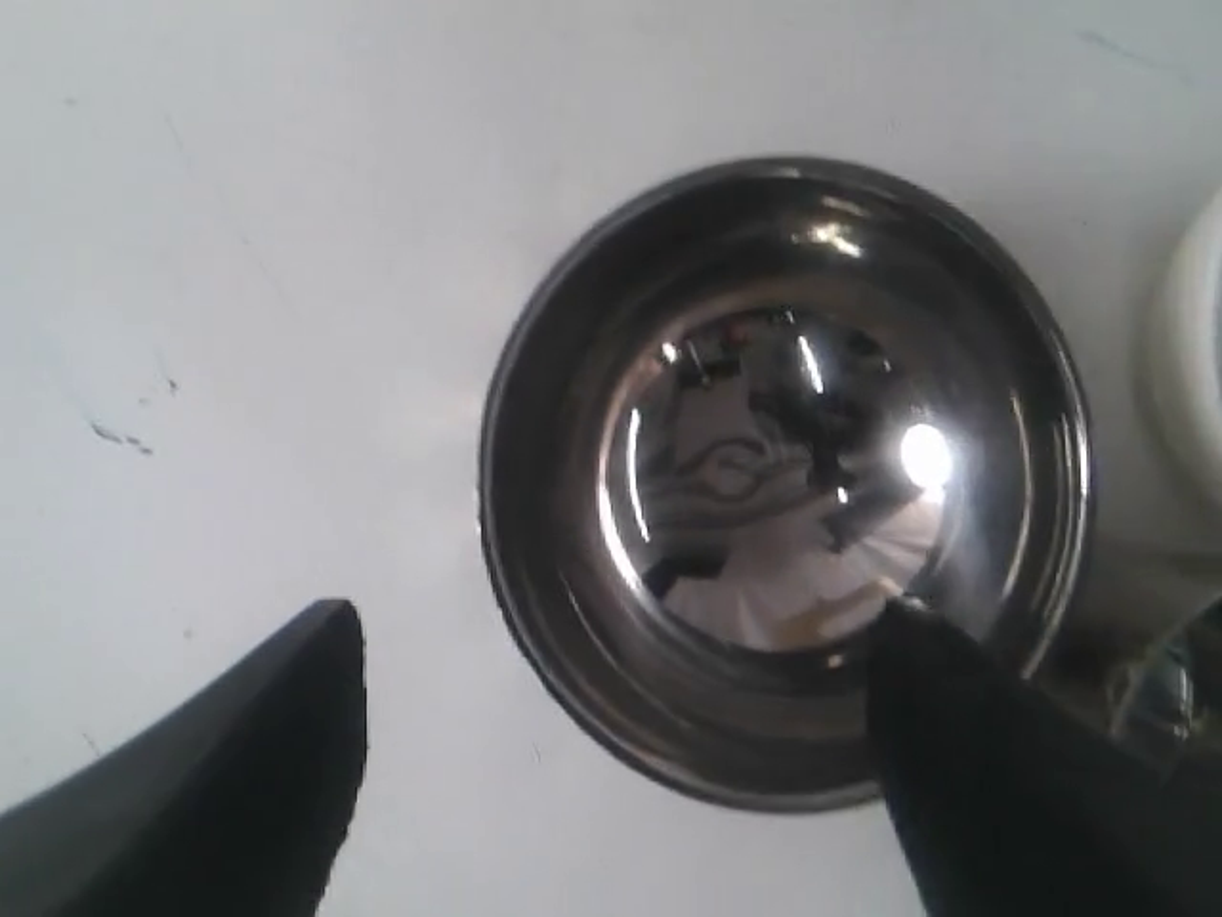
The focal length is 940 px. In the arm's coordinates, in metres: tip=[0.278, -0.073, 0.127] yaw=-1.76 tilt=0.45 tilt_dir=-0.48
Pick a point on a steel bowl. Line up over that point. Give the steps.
Steel bowl: pixel (787, 405)
Spot straight below the gripper: (574, 605)
Offset right in the image ≈ 0.043 m
Offset up in the image ≈ 0.039 m
Image right, in the arm's axes = (cos(yaw), sin(yaw)) = (cos(-1.76), sin(-1.76)) = (-0.188, -0.982)
Image up, in the arm's axes = (-sin(yaw), cos(yaw)) = (0.982, -0.188)
Move = offset right × image right + offset up × image up = 0.043 × (-0.188, -0.982) + 0.039 × (0.982, -0.188) = (0.030, -0.050) m
Target = tip + move = (0.278, -0.073) + (0.030, -0.050) = (0.308, -0.123) m
Distance to move = √(0.030² + (-0.050)²) = 0.058 m
Lined up already (within 0.02 m)? 0.058 ≥ 0.02, so no
